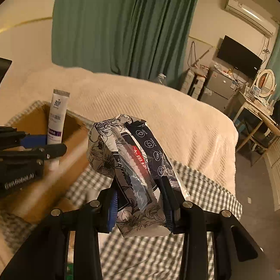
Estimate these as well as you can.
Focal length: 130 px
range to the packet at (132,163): 106mm
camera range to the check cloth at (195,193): 358mm
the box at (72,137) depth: 264mm
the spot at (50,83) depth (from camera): 613mm
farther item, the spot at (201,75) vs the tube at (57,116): The spot at (201,75)
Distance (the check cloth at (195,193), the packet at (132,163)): 339mm
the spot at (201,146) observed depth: 499mm
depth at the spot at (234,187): 412mm
